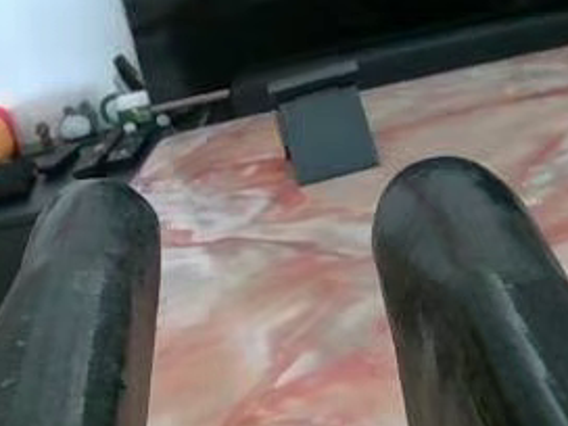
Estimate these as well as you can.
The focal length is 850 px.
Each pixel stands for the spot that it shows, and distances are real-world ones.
- dist the point at [28, 381] to the point at [299, 216]: 0.54 meters.
- dist the point at [506, 63] to the point at [330, 358]: 0.52 meters.
- dist the point at [289, 84] to the point at [232, 347]: 0.27 meters.
- which nearer the point at [506, 63] or the point at [289, 84]: The point at [289, 84].
- the point at [525, 84]/the point at [299, 216] farther from lens: The point at [525, 84].
